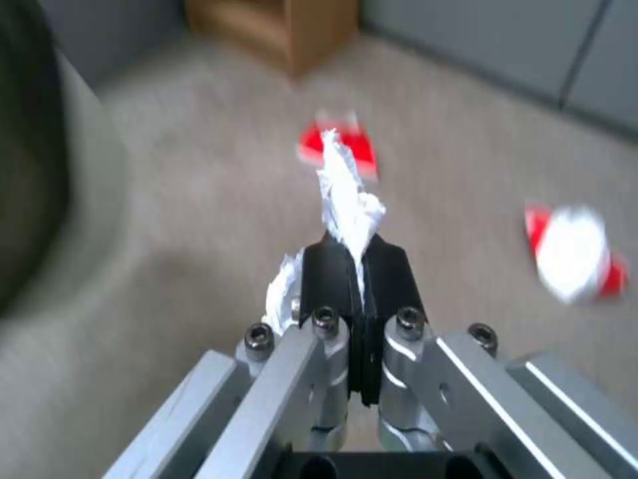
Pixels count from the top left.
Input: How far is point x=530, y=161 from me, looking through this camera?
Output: About 0.682 meters
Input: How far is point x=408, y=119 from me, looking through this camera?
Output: About 0.751 meters
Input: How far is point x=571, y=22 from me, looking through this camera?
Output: About 0.709 meters
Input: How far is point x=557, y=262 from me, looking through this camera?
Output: About 0.516 meters
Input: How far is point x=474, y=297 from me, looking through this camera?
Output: About 0.505 meters
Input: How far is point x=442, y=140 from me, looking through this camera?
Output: About 0.709 meters
